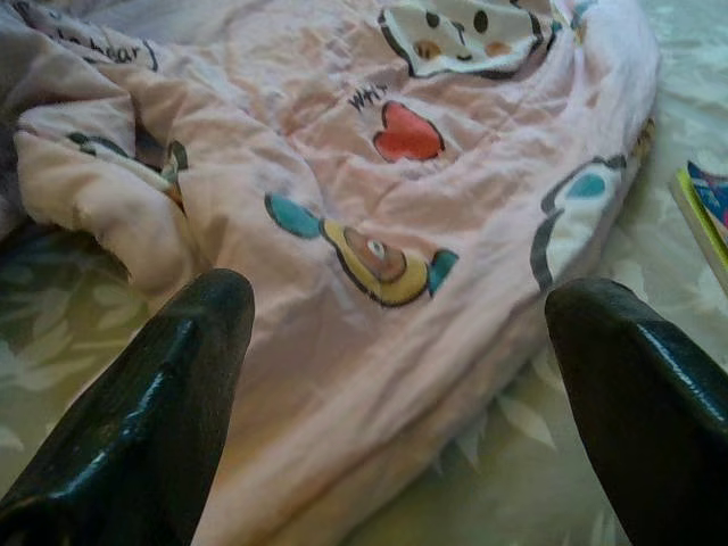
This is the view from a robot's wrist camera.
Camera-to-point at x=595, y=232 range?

30.4 cm

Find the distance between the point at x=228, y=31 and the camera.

58.8 cm

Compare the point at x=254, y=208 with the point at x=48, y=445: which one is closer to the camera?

The point at x=48, y=445

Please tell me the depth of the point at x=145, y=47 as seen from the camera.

42.8 cm

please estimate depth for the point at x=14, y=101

33.6 cm

